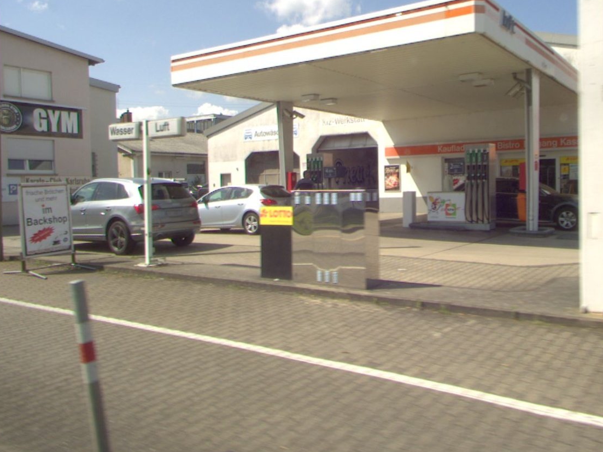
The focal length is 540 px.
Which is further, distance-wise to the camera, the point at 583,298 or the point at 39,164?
the point at 39,164

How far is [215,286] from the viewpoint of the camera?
7.95 metres

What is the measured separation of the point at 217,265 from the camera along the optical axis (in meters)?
9.44

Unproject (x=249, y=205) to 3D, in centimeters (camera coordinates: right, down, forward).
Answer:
(-149, -59, 1611)

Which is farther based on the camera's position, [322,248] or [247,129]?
[247,129]

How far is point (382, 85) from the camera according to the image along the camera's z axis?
622 inches

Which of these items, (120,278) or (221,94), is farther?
(221,94)

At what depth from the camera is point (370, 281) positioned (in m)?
7.21

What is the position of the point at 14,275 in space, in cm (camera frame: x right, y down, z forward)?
(-480, 78, 974)

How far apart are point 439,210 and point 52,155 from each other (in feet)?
60.8

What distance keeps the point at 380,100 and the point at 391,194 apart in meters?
7.22

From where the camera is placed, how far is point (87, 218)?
1300cm

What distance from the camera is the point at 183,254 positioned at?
11.8 m

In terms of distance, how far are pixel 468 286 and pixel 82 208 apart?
9.35m

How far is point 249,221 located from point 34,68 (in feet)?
49.0

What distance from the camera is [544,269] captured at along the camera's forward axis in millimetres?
8742

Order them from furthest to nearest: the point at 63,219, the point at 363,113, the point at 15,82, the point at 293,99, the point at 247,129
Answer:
the point at 247,129 → the point at 15,82 → the point at 363,113 → the point at 293,99 → the point at 63,219

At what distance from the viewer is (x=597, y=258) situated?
5.08 meters

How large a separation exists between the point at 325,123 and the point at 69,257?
17971 mm

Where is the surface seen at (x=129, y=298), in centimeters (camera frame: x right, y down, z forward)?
(-221, 90, 737)

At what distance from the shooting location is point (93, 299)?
24.4ft

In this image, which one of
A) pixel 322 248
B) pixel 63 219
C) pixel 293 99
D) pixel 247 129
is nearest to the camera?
pixel 63 219

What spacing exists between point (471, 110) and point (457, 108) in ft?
3.10
